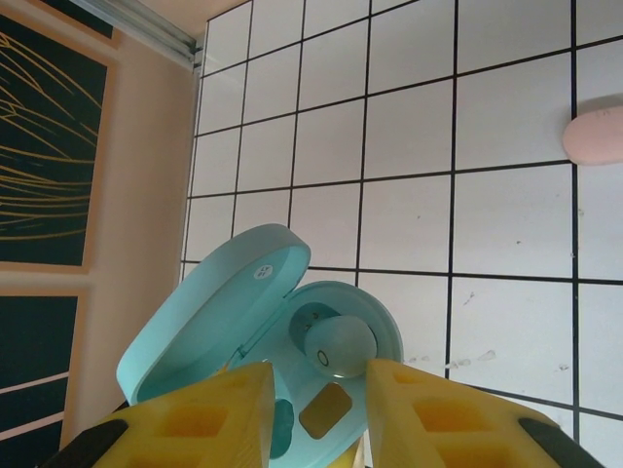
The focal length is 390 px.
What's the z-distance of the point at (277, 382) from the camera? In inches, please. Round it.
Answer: 4 in from the camera.
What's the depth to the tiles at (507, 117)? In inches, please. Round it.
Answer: I'd say 14 in.
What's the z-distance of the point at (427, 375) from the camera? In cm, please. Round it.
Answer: Roughly 8 cm.
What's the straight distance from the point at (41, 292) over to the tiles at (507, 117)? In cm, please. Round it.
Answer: ~59 cm
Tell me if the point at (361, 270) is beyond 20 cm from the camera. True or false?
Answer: true
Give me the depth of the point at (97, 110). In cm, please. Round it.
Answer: 58 cm or so.
